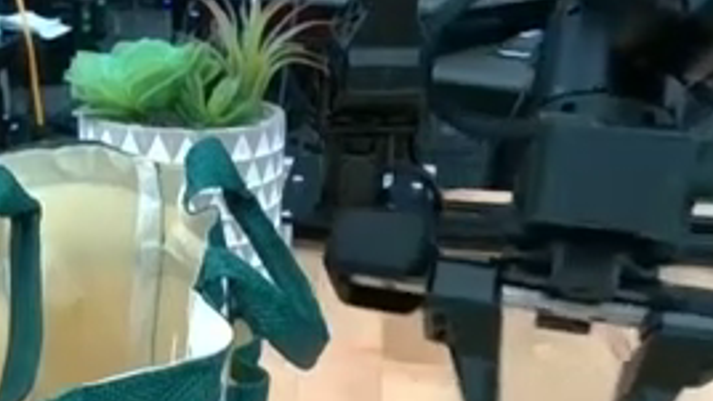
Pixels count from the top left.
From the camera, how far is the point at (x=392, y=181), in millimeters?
709
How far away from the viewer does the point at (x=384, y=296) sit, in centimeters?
37.0
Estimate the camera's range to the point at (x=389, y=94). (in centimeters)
66.3
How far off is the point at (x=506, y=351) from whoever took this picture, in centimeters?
54.7
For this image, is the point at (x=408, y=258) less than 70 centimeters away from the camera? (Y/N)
Y.
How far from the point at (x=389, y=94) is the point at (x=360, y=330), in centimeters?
19.3
